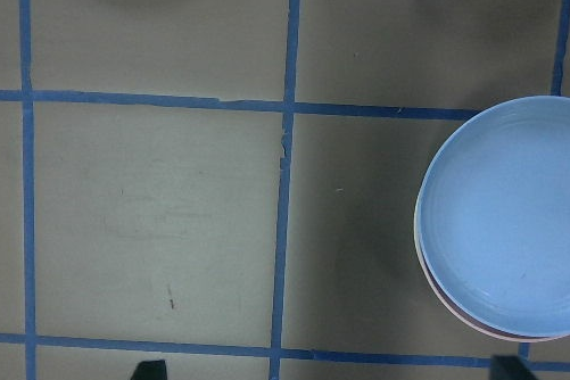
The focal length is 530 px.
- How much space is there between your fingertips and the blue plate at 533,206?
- approx. 39.5 centimeters
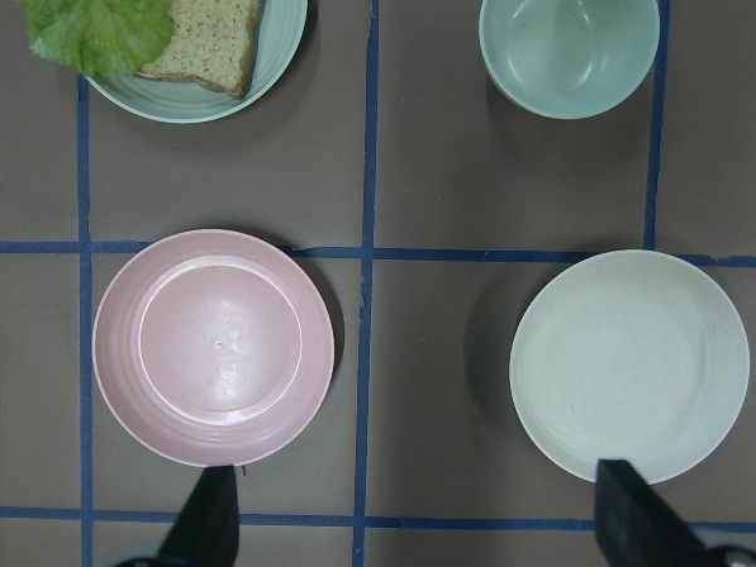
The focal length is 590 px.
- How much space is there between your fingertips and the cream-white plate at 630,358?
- approx. 40.9 centimeters
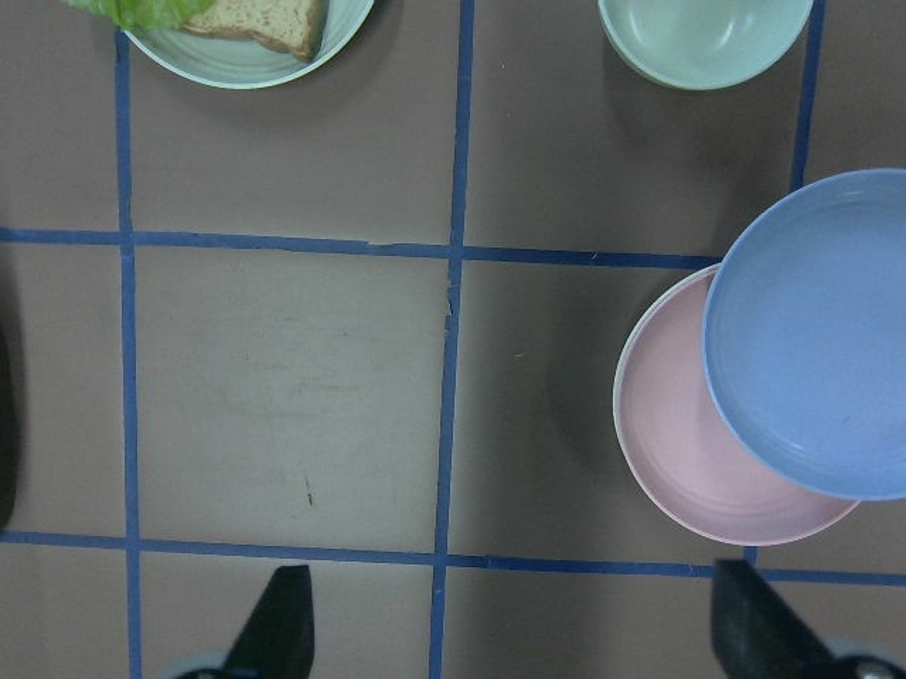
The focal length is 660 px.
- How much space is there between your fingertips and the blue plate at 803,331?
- approx. 38.8 centimeters
